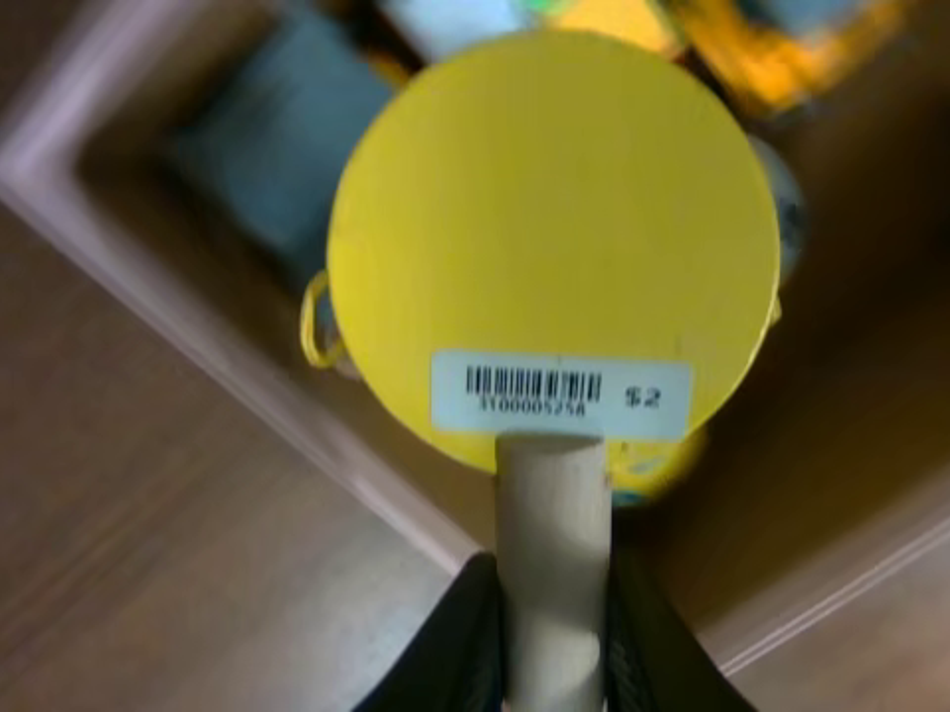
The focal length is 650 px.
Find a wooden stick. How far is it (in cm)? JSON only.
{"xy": [551, 465], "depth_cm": 7.2}
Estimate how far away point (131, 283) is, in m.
0.124
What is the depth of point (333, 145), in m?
0.148
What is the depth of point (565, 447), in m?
0.072
